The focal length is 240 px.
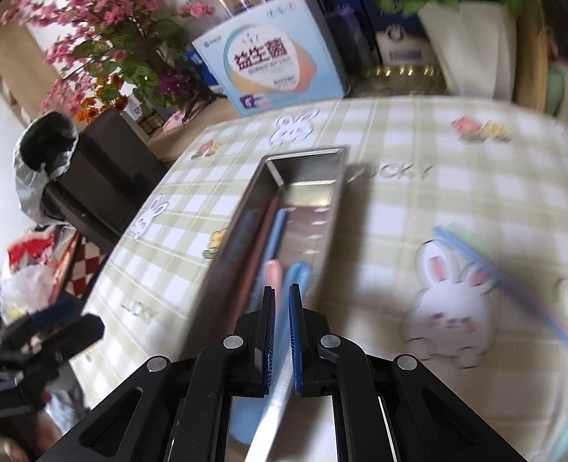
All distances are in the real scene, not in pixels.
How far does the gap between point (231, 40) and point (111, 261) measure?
0.49m

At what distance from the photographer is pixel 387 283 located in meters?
0.17

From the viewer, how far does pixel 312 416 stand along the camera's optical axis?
13.2 centimetres

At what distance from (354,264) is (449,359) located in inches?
4.23

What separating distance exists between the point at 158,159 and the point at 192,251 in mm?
533

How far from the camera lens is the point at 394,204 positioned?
0.21 metres

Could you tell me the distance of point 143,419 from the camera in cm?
4.0

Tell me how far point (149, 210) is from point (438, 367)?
1.551 feet

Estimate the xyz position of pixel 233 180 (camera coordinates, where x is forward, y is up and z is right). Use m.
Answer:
(0.336, 0.072, -0.071)

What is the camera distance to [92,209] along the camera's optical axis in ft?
1.63

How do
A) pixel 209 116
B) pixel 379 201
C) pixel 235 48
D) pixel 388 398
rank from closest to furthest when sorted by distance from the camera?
pixel 388 398 → pixel 379 201 → pixel 235 48 → pixel 209 116

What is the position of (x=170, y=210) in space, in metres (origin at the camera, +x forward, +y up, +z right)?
(0.365, 0.033, -0.184)

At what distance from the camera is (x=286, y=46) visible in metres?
0.36

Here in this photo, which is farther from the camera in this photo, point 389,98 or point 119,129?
point 119,129

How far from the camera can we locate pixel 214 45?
0.39 m

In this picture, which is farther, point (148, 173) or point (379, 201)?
point (148, 173)

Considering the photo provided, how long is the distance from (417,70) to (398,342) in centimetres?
53.8

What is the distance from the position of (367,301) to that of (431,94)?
1.291 ft

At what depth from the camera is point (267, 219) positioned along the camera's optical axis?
0.25 meters

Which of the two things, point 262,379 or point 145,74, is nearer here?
point 262,379

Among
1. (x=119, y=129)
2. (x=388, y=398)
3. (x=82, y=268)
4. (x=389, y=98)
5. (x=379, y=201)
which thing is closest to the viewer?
(x=388, y=398)

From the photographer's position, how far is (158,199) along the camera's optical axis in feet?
1.36

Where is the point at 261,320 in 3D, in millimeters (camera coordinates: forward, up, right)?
(91, -35, -9)
